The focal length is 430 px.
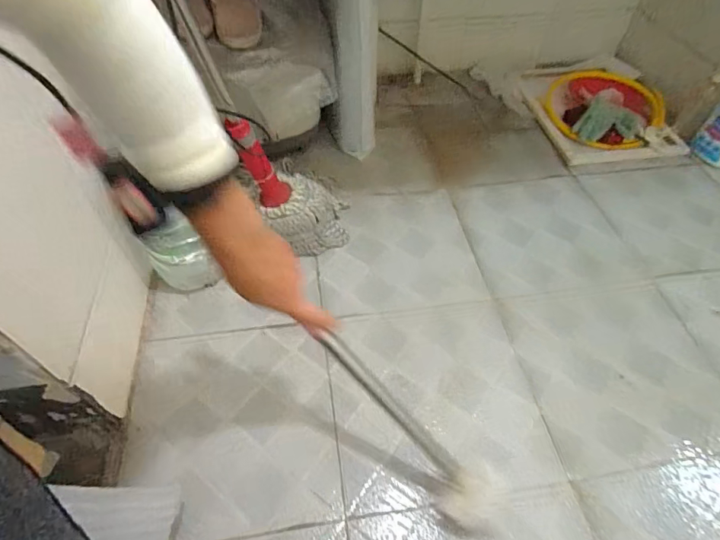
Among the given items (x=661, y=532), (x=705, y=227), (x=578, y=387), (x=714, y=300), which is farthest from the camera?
(x=705, y=227)

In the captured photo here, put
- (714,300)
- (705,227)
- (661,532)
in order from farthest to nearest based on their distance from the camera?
1. (705,227)
2. (714,300)
3. (661,532)

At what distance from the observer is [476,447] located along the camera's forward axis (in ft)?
1.947

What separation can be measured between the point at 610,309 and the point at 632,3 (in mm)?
940

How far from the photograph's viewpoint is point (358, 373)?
484mm

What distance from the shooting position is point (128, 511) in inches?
17.08

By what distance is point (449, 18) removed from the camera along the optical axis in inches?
44.73

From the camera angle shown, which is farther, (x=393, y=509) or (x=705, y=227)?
(x=705, y=227)

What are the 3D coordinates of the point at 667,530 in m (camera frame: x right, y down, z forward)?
(0.378, 0.320, 0.529)

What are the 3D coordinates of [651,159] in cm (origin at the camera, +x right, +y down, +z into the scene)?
(65.0, -24.7, 96.0)

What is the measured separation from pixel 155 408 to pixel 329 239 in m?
0.404

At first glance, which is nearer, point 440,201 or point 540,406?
point 540,406

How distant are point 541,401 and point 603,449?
0.096 meters

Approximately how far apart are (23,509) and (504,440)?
539 mm

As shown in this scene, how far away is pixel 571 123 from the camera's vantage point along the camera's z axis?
1.049 meters

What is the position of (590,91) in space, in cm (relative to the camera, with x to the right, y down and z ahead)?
(58.9, -45.5, 109.7)

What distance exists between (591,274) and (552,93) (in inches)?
22.21

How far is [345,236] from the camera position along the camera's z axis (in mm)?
833

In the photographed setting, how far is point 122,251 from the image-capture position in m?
0.659

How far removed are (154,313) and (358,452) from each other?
1.340 feet

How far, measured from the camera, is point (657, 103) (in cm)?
101.7

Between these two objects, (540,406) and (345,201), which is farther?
(345,201)

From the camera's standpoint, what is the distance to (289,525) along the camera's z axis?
1.762 ft
